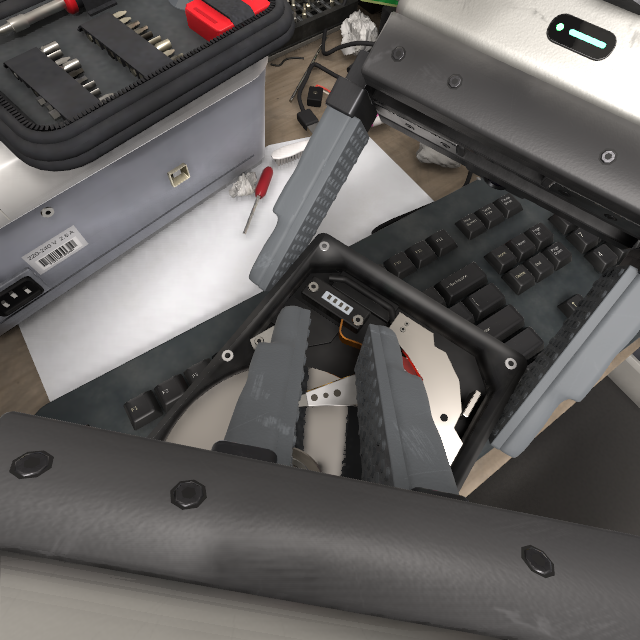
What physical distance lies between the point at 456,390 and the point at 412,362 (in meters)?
0.020

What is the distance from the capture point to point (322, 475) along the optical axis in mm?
64

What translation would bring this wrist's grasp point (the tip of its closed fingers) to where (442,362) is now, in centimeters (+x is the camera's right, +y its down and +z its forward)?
(4.3, 1.0, 1.1)

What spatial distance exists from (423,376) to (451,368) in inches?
0.47

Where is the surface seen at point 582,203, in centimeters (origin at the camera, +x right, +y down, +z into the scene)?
(8.7, -3.8, 13.6)

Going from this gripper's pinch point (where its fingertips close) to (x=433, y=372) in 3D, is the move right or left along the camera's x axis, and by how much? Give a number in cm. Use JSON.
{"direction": "right", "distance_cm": 3.9}

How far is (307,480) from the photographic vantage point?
6.3 centimetres

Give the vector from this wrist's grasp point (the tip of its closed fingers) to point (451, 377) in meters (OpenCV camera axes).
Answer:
(0.046, 0.015, 0.009)

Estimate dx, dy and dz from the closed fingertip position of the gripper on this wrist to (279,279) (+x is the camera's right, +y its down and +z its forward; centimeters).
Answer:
(-2.2, -2.4, 2.3)

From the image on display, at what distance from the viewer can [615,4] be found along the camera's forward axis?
115 mm

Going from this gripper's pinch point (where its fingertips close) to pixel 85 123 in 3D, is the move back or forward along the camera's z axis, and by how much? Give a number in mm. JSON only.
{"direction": "forward", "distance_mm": 36}

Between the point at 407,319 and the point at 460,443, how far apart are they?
51 millimetres

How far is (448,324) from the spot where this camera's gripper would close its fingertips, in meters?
0.050

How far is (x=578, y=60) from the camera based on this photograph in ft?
0.390

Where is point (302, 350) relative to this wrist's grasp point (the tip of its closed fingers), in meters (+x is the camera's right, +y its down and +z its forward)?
(-0.010, 0.002, -0.031)

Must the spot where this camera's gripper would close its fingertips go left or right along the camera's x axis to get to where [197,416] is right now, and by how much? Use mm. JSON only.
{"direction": "left", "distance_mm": 52}

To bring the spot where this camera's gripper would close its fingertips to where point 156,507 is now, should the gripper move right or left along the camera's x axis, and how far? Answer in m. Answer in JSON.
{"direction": "left", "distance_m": 0.026}

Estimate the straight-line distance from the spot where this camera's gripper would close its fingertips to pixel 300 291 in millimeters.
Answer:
40

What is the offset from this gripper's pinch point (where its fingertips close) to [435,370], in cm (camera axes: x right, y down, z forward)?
(4.0, 1.3, 1.0)

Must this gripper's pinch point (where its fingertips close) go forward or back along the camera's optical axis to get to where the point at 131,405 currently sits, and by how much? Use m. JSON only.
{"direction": "forward", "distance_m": 0.086}
